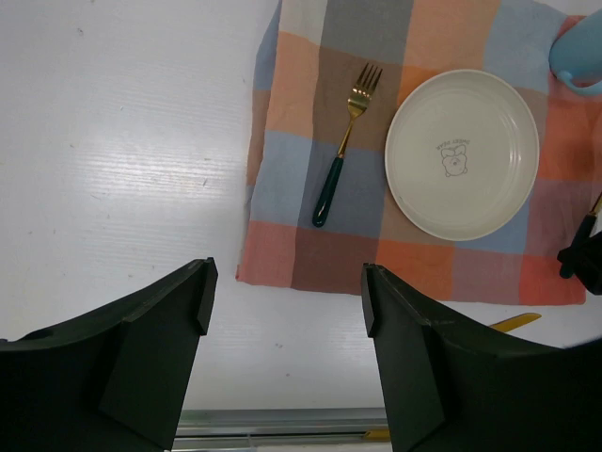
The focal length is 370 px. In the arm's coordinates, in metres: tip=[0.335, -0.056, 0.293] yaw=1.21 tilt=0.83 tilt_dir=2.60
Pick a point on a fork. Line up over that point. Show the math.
Fork: at (362, 91)
Where the gripper would land: (251, 226)
Offset right in the picture: about 0.126 m
Offset up in the picture: about 0.153 m
Picture right, in the arm's axes = (cos(yaw), sin(yaw)) = (cos(1.21), sin(1.21)) = (0.353, 0.936)
Picture up, in the arm's axes = (-sin(yaw), cos(yaw)) = (-0.936, 0.353)
Move = offset right * picture right + offset up * picture up = 0.126 * (0.353, 0.936) + 0.153 * (-0.936, 0.353) = (-0.099, 0.172) m
Target = tip + move = (0.335, -0.056) + (-0.099, 0.172) = (0.236, 0.116) m
Length of the move = sqrt((-0.099)^2 + 0.172^2) = 0.198 m
Lined up before moving (within 0.02 m)? 0.198 >= 0.02, so no
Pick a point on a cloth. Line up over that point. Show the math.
Cloth: at (318, 44)
Where the gripper would land: (251, 226)
Offset right in the picture: about 0.072 m
Offset up in the picture: about 0.199 m
Picture right, in the arm's axes = (cos(yaw), sin(yaw)) = (cos(1.21), sin(1.21)) = (0.353, 0.936)
Picture up, in the arm's axes = (-sin(yaw), cos(yaw)) = (-0.936, 0.353)
Move = offset right * picture right + offset up * picture up = 0.072 * (0.353, 0.936) + 0.199 * (-0.936, 0.353) = (-0.161, 0.138) m
Target = tip + move = (0.335, -0.056) + (-0.161, 0.138) = (0.174, 0.082) m
Length of the move = sqrt((-0.161)^2 + 0.138^2) = 0.212 m
Lined up before moving (within 0.02 m)? 0.212 >= 0.02, so no
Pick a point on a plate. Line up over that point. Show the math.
Plate: at (463, 146)
Where the gripper would land: (251, 226)
Offset right in the picture: about 0.258 m
Offset up in the picture: about 0.097 m
Picture right, in the arm's axes = (cos(yaw), sin(yaw)) = (cos(1.21), sin(1.21)) = (0.353, 0.936)
Picture up, in the arm's axes = (-sin(yaw), cos(yaw)) = (-0.936, 0.353)
Move = offset right * picture right + offset up * picture up = 0.258 * (0.353, 0.936) + 0.097 * (-0.936, 0.353) = (0.000, 0.276) m
Target = tip + move = (0.335, -0.056) + (0.000, 0.276) = (0.335, 0.220) m
Length of the move = sqrt(0.000^2 + 0.276^2) = 0.276 m
Lined up before moving (within 0.02 m)? 0.276 >= 0.02, so no
